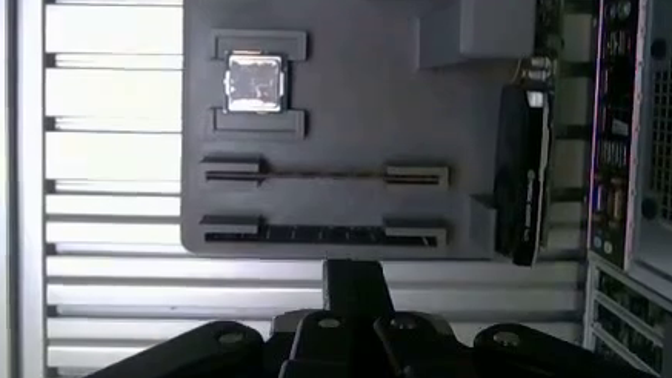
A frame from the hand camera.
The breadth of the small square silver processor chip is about 3.4 centimetres.
